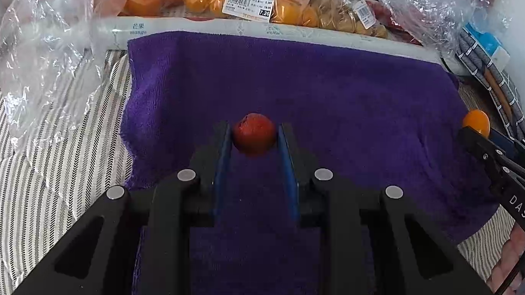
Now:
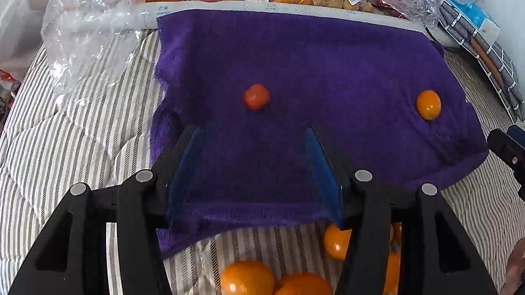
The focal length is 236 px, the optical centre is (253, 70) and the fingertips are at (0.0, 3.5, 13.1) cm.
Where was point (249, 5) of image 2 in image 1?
[246, 27]
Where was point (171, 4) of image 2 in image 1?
[148, 22]
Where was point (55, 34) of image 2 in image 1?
[8, 58]
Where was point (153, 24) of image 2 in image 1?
[125, 46]
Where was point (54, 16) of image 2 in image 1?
[9, 33]
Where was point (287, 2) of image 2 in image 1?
[292, 22]
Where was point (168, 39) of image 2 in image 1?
[143, 71]
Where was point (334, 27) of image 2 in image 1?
[346, 58]
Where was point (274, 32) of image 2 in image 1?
[275, 63]
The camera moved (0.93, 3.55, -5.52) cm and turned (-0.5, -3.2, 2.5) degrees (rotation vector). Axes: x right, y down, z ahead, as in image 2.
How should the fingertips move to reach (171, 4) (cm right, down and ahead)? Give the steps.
Match in image 1: (148, 22)
Lens distortion: too large to triangulate
Depth ≈ 26.5 cm
Right of the camera ≈ -10.0 cm
Down from the camera ≈ -7.9 cm
From the fingertips = (right, down, depth) - fingertips = (-10.0, -7.9, 26.5) - (0.0, 3.5, 13.1) = (-10.0, -11.4, 13.4) cm
Is that point where the fingertips would close? no
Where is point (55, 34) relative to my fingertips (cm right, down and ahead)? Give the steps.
Match in image 1: (8, 58)
Lens distortion: too large to triangulate
Depth ≈ 17.9 cm
Right of the camera ≈ -20.7 cm
Down from the camera ≈ -3.8 cm
From the fingertips = (right, down, depth) - fingertips = (-20.7, -3.8, 17.9) - (0.0, 3.5, 13.1) = (-20.7, -7.3, 4.8) cm
Is that point where the fingertips would close? no
